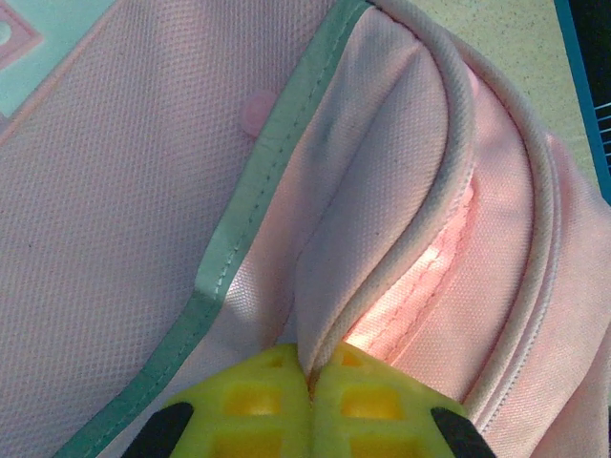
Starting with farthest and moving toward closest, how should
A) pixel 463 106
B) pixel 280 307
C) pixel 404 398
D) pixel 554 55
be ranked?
pixel 554 55 → pixel 280 307 → pixel 463 106 → pixel 404 398

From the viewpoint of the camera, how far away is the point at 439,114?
0.092 meters

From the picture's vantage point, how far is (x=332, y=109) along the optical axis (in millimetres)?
111

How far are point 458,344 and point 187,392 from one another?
7.9cm

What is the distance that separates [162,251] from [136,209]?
0.018 m

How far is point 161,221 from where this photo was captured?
127mm

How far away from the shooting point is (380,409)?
0.226 ft

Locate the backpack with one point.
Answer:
(115, 210)

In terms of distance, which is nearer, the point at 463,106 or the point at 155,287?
the point at 463,106

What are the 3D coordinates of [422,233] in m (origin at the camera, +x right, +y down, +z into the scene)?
(0.026, 0.001, 0.084)

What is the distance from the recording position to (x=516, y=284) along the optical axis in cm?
11.1

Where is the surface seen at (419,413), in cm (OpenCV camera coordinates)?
(1.9, 3.0, 6.1)

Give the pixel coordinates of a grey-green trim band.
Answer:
(239, 229)

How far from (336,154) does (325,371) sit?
0.061 metres

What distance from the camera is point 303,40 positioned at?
0.120 meters

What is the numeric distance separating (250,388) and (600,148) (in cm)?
69.6

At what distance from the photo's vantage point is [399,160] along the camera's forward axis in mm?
88

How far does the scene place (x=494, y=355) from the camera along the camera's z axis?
10.9 centimetres

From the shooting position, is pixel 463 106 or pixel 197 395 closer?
pixel 197 395
